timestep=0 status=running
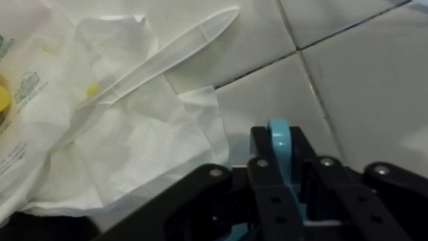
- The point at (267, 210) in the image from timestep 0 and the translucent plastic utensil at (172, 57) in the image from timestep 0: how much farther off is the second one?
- 8.5 centimeters
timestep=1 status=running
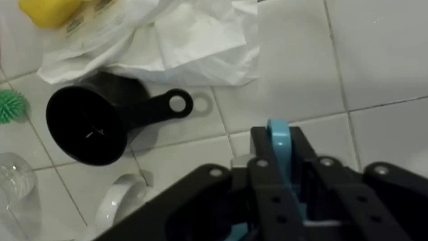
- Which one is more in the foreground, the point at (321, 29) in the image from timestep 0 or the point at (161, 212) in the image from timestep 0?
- the point at (161, 212) in the image from timestep 0
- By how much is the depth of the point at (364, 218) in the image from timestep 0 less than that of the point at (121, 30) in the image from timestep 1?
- 19.1 centimeters
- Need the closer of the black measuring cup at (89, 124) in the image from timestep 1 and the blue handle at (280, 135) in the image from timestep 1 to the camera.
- the blue handle
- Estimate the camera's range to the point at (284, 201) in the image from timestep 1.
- 9.7 centimeters
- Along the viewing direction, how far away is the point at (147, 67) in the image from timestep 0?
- 18.2 centimeters
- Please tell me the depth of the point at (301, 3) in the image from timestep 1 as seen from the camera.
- 25.6 centimeters
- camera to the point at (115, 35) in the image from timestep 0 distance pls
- 17.6 centimeters
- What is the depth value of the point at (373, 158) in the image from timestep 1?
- 29.4 centimeters
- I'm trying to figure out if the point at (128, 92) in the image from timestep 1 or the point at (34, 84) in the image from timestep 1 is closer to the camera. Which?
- the point at (128, 92) in the image from timestep 1
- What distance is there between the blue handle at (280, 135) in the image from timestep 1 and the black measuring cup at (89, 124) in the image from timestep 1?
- 23.9 centimeters
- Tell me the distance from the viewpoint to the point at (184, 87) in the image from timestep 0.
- 18.6 centimeters
